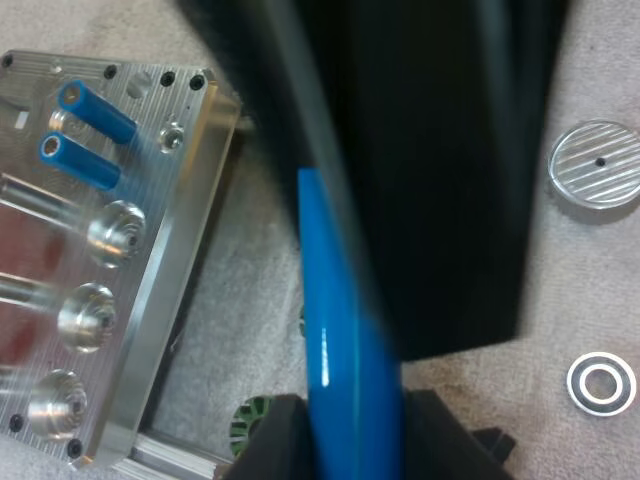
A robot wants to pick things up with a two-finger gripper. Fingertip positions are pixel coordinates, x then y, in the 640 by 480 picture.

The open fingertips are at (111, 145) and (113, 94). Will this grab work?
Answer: Yes

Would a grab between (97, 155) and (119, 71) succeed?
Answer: No

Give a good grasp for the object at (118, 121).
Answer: [[64, 125], [151, 122]]

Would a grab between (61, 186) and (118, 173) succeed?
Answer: Yes

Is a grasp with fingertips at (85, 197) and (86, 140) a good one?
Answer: Yes

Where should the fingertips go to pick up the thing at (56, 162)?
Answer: [[53, 175], [127, 160]]

